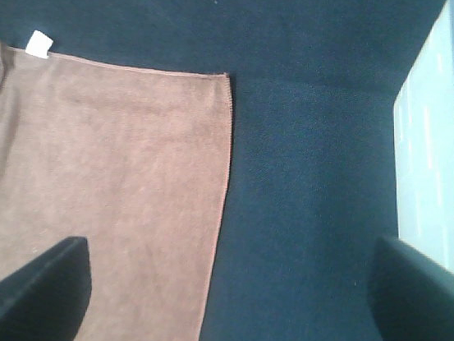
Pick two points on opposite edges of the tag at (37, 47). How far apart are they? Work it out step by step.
True size ≈ 2.9 cm
Opposite edges: (35, 56), (42, 34)
Size in pixels = sqrt((42 - 35)^2 + (56 - 34)^2) = 23 px
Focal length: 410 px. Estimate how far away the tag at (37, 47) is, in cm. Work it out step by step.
Depth = focal length * true size / size in pixels = 410 * 2.9 / 23 = 51.7 cm
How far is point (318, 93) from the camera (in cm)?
44.8
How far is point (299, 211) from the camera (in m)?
0.424
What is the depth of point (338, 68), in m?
0.452
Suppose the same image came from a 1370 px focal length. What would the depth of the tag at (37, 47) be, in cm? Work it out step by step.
Depth = focal length * true size / size in pixels = 1370 * 2.9 / 23 = 172.7 cm
